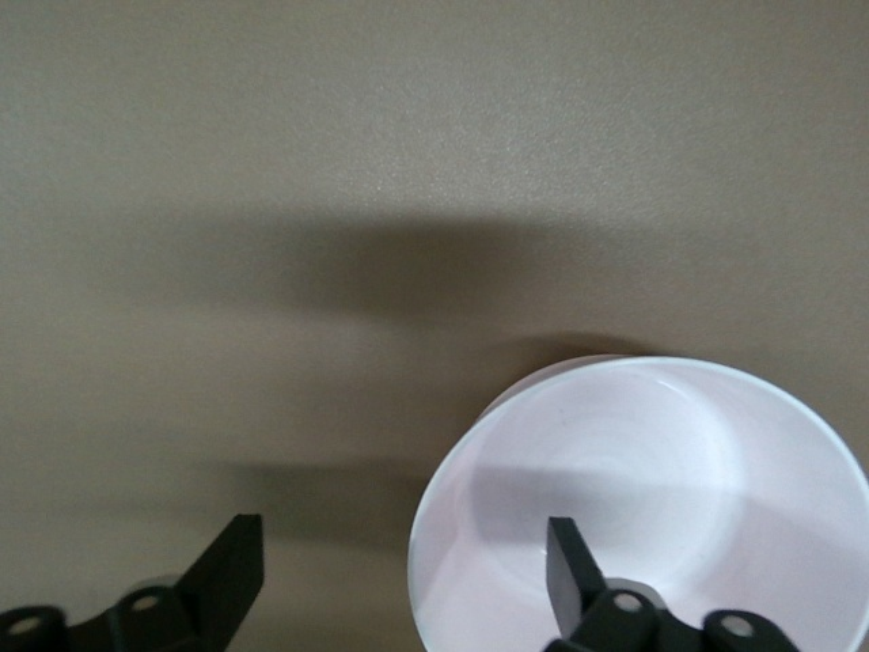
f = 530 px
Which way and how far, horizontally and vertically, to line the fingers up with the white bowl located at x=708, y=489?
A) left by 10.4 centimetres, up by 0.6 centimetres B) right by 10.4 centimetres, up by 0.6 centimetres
B
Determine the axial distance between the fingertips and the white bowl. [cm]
1.8 centimetres
